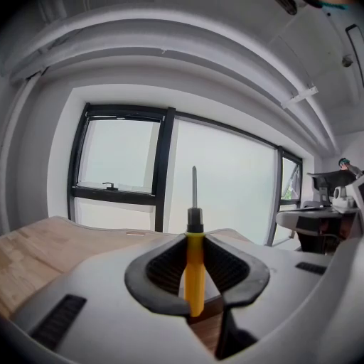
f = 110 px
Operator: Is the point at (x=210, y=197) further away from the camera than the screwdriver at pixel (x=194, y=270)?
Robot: Yep.
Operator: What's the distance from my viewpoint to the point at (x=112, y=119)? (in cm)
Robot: 90.1 centimeters or so.
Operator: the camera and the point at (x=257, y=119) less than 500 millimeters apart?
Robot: Nope.
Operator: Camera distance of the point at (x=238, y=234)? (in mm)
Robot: The depth is 642 millimeters.
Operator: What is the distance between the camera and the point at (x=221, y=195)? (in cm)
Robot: Around 115.7 centimeters.
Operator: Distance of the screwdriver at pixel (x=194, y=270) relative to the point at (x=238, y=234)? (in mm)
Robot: It's about 727 millimeters.
